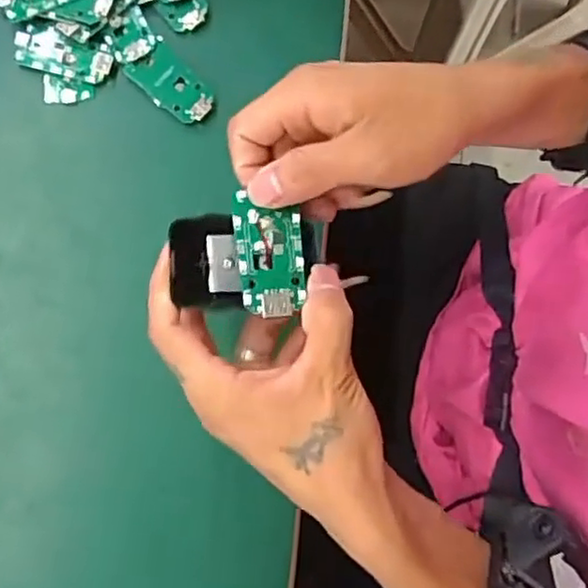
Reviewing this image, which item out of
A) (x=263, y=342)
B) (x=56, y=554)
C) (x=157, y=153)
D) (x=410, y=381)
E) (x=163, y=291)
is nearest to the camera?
(x=163, y=291)

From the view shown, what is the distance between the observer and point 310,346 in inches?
11.53

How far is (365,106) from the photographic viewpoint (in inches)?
11.15

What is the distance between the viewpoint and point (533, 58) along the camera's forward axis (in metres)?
0.327

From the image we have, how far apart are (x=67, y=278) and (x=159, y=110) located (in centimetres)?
12.6

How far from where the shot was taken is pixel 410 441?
58.1 centimetres

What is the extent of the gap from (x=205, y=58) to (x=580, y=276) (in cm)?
27.6

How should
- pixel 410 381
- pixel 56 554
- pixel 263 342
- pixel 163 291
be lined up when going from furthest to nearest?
pixel 410 381
pixel 56 554
pixel 263 342
pixel 163 291

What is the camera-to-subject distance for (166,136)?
1.409 feet

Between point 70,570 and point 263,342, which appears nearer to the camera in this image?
point 263,342

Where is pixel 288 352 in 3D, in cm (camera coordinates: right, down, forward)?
(-0.3, 2.9, 33.5)

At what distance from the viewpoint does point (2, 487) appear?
1.278 feet

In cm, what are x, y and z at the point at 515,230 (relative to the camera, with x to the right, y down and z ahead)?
(18.3, -5.3, 54.9)

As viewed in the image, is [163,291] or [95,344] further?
[95,344]

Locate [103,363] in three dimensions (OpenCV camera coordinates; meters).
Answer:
(-0.120, 0.043, 0.414)

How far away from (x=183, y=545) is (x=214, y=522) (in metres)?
0.023

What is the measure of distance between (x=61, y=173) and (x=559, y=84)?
0.987 feet

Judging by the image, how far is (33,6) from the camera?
421 mm

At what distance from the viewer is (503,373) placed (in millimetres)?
507

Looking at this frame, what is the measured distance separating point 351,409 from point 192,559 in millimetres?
187

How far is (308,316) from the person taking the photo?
29.6cm

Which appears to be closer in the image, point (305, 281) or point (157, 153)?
point (305, 281)

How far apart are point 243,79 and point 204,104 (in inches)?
1.39
